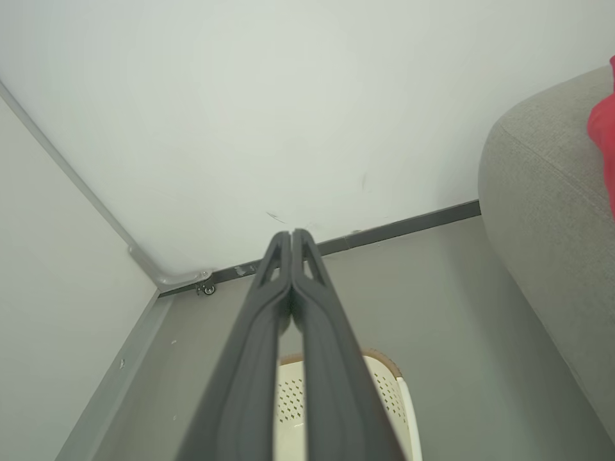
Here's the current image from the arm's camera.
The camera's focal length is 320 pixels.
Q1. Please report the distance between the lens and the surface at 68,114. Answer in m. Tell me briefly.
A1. About 0.808 m from the camera.

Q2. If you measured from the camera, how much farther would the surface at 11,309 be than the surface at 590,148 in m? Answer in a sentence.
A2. It's 0.277 m deeper.

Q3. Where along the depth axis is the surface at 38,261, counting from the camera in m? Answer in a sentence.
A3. I'd say 0.729 m.

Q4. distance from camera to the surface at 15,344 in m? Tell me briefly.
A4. About 0.618 m.

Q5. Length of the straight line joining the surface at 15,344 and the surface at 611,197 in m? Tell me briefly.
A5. Approximately 1.007 m.

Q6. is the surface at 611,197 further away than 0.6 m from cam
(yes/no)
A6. No

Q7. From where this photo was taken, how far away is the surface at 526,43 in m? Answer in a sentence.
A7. The surface at 526,43 sits about 0.640 m away.

